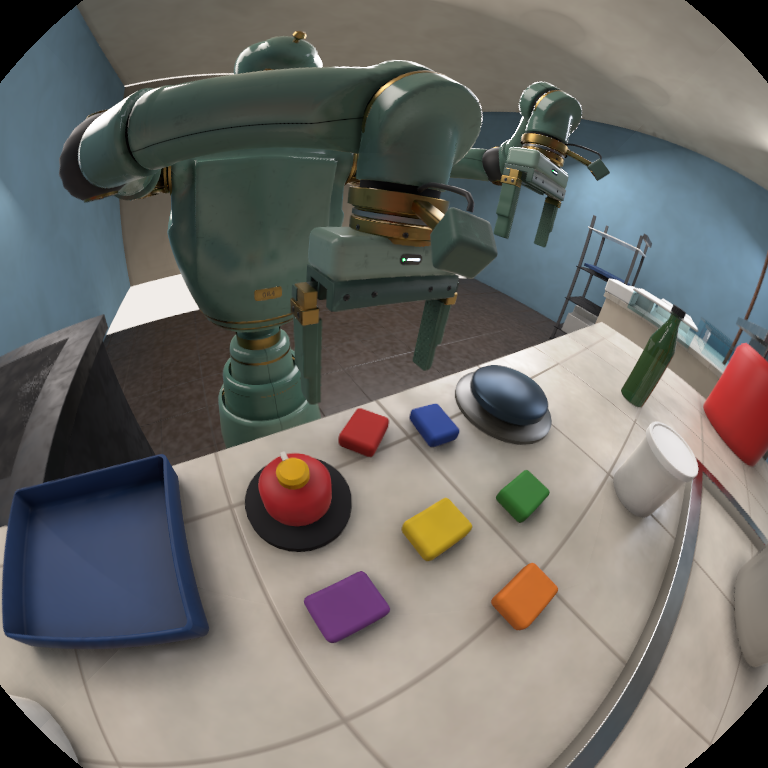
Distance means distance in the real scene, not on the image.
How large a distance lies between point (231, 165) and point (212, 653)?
634 millimetres

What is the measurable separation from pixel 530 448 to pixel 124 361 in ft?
8.408

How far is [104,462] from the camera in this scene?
37.4cm

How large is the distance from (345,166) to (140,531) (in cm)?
67.8

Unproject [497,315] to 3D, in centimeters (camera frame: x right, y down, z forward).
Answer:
(131.6, -79.4, 317.8)

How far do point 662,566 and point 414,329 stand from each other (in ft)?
8.037

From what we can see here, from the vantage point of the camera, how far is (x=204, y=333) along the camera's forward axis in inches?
81.58

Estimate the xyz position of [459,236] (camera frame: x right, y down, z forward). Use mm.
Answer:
(32, -62, 110)

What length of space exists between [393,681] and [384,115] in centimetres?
35.1

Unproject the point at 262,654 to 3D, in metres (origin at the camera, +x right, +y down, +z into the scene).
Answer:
(-0.085, 0.189, 0.131)

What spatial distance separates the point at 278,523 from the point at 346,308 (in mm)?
175

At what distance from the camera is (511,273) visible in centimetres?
379.7

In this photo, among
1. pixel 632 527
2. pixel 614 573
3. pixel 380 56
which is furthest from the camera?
pixel 380 56

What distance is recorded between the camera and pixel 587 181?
7.754ft

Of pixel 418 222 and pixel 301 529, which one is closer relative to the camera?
pixel 418 222

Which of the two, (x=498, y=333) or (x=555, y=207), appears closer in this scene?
(x=555, y=207)

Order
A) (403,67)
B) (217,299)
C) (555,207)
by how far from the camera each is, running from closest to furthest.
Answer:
(403,67)
(555,207)
(217,299)

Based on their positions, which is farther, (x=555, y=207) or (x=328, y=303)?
(x=555, y=207)

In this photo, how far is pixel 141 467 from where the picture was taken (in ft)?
0.657

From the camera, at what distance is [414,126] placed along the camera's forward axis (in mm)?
121

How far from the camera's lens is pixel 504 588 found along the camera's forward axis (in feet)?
0.596

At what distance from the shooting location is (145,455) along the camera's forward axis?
2.100 feet

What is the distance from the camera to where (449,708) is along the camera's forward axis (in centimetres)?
11.0
